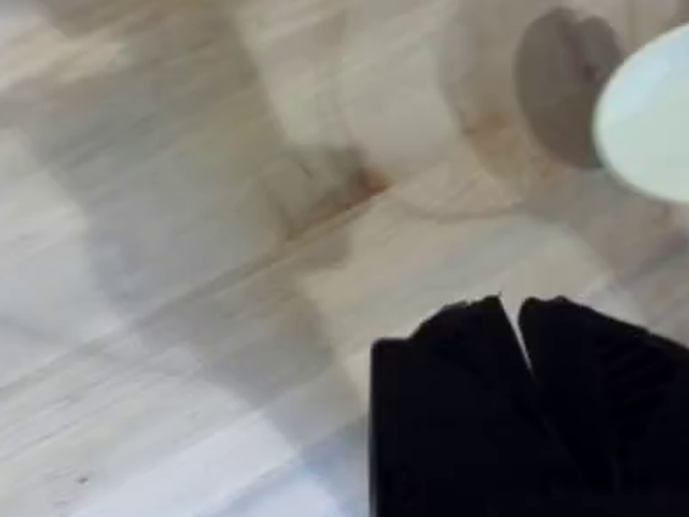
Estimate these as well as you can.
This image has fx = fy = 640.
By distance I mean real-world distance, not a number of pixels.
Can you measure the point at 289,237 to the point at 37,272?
Just about 141 millimetres.

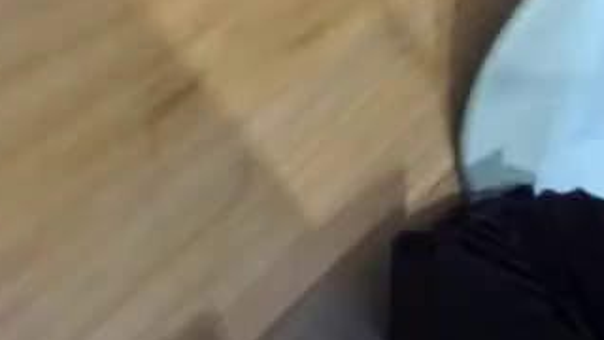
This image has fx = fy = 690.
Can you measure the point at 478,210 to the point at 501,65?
Just about 50 millimetres.

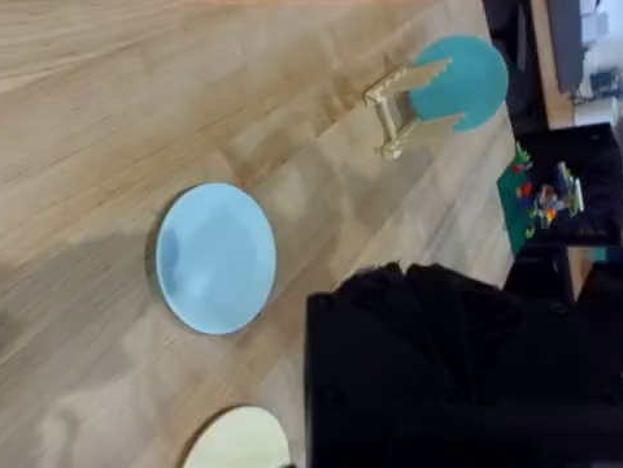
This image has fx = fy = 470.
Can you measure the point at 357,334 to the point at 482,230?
Just about 707 millimetres.

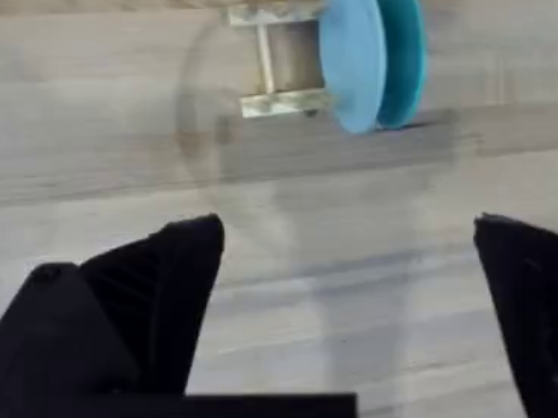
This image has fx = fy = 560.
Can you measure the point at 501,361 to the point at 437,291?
Just about 103 millimetres.

